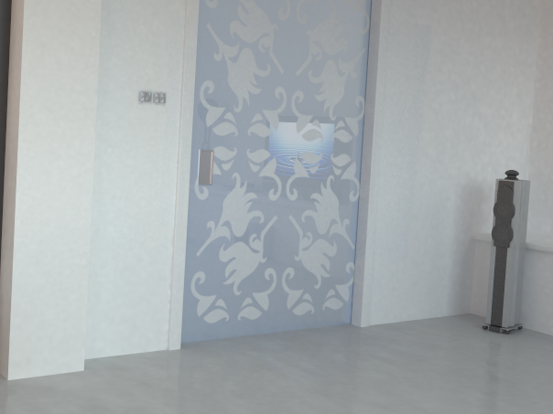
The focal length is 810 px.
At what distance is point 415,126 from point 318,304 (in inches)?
58.7

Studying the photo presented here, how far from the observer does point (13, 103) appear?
4174 mm

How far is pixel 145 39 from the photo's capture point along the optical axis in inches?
183

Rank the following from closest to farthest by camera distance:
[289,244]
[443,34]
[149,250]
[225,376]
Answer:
[225,376] < [149,250] < [289,244] < [443,34]

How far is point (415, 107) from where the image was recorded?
591 centimetres

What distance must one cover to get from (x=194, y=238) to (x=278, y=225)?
0.64 metres

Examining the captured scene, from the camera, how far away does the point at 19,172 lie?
13.5ft

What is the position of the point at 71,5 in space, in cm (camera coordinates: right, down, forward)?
(-105, -104, 418)

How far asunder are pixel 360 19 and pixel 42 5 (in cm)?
237

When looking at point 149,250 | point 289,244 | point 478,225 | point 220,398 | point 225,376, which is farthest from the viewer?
point 478,225

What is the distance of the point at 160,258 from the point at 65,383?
96 centimetres

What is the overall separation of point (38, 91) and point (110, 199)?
0.78 meters

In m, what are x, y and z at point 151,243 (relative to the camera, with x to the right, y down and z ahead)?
(-0.73, 0.21, 4.81)

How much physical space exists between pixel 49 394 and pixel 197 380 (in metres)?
0.76

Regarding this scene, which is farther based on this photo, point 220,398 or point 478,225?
point 478,225

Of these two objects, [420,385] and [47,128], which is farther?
[420,385]

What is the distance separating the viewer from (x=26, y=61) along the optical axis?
4.08m

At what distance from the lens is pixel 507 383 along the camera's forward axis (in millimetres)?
4587

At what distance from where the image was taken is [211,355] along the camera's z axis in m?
4.87

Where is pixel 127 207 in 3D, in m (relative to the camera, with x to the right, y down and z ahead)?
(-0.85, 0.00, 4.70)

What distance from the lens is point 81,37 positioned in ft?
13.9

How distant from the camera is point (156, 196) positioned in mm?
4792

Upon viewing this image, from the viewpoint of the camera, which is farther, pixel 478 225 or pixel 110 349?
pixel 478 225
